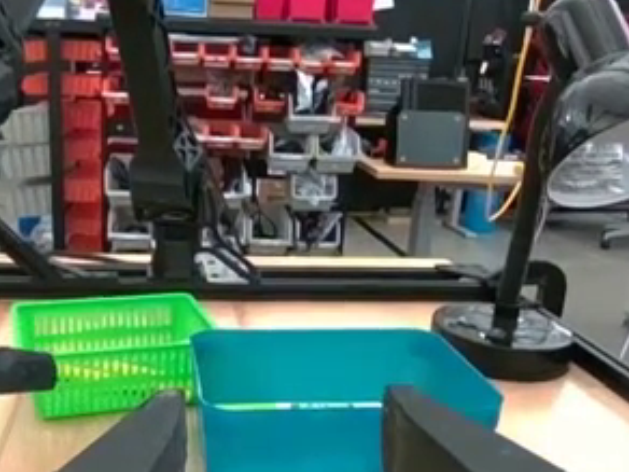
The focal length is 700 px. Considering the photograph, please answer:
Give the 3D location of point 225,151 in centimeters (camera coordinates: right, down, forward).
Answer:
(-29.6, -27.0, 228.3)

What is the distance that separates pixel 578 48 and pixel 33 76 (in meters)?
2.317

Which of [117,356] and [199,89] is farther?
[199,89]

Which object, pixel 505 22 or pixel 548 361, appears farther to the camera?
pixel 505 22

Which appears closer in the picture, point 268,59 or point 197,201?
point 197,201

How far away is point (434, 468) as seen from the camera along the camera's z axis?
8.7 centimetres

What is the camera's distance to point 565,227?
15.113 ft

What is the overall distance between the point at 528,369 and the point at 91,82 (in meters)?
2.184

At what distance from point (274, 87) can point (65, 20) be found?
82.4 cm

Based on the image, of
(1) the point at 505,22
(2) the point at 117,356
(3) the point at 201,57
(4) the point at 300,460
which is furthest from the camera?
(1) the point at 505,22

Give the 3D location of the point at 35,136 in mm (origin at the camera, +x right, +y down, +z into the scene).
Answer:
(-1041, -373, 2528)

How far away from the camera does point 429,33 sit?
14.613 feet

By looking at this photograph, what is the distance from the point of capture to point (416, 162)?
7.780ft

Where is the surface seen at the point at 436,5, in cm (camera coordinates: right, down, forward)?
(69.8, -136.4, 444.9)

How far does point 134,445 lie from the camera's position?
0.079 metres

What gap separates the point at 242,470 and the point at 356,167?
6.493ft

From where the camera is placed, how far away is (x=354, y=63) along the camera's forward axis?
228.3cm

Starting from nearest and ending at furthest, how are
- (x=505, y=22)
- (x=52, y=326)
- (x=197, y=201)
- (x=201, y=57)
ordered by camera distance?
(x=52, y=326) < (x=197, y=201) < (x=201, y=57) < (x=505, y=22)

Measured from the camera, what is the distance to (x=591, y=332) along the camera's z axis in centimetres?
295.6

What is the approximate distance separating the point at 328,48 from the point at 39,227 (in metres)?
1.304

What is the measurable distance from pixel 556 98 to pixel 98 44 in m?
2.188

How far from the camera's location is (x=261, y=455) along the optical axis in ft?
1.296

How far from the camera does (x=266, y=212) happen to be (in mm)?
2368
